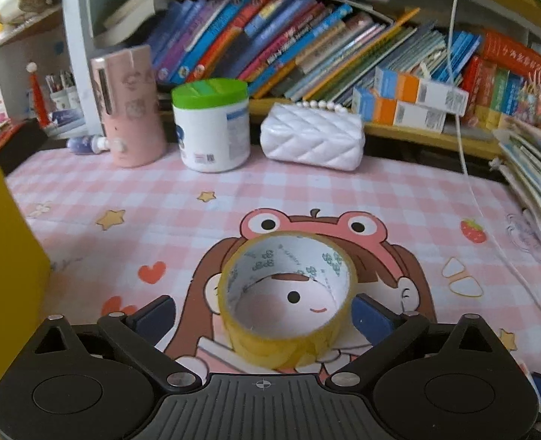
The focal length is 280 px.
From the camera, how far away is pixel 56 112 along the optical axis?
531 millimetres

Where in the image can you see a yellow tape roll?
[288, 301]

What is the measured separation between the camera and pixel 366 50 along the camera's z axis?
359 mm

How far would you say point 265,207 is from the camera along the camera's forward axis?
0.288 metres

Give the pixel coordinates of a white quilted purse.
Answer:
(312, 136)

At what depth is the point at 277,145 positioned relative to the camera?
0.330 meters

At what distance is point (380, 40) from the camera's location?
0.339 metres

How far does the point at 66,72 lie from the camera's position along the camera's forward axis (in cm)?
54.2

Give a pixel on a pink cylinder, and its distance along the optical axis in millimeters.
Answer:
[130,106], 306 millimeters

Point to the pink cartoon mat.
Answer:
(189,203)

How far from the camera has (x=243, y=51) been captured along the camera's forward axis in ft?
1.297

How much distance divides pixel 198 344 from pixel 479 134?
52.5 centimetres

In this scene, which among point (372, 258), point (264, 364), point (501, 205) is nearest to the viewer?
point (264, 364)

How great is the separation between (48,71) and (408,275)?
3.310 ft

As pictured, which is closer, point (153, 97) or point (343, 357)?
point (343, 357)

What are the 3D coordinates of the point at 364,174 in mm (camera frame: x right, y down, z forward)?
(121, -58, 342)

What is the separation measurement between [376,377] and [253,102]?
1.455 feet

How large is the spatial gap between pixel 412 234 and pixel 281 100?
307 millimetres

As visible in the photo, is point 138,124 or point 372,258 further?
point 138,124

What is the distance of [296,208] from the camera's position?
0.287m

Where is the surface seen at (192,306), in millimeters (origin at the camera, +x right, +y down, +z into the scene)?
(-59, 65, 198)
